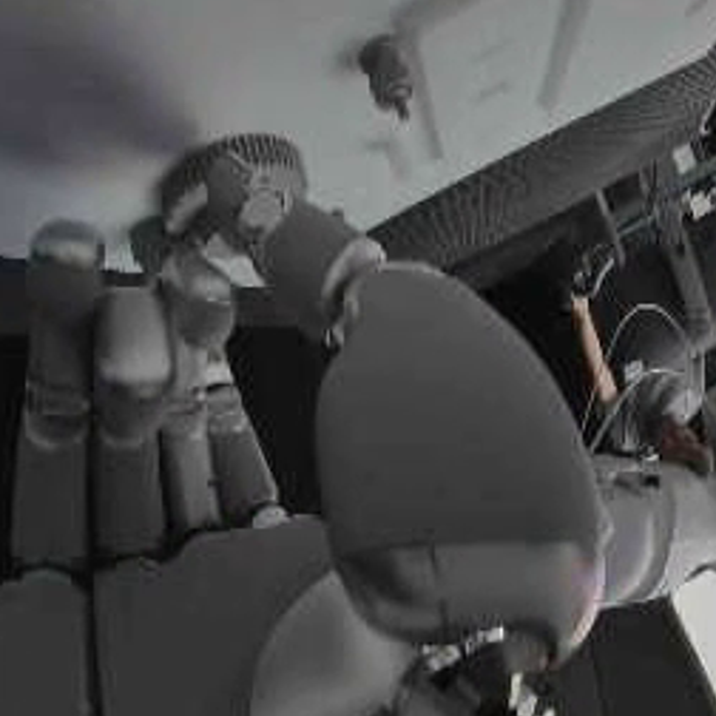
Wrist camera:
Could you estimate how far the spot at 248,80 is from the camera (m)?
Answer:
Around 0.095 m
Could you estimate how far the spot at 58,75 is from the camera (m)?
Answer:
Around 0.060 m
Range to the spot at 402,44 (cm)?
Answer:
Around 10.4 cm
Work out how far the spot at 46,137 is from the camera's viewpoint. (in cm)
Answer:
Around 7.4 cm
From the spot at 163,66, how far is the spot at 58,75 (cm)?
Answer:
Around 2.7 cm
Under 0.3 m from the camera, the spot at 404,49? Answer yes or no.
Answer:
Yes
